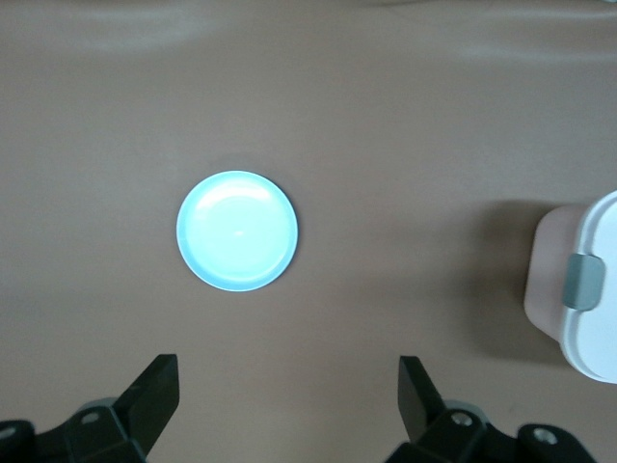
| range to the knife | knife not found |
| estimated depth of pixel column 51, row 358 | 616 mm |
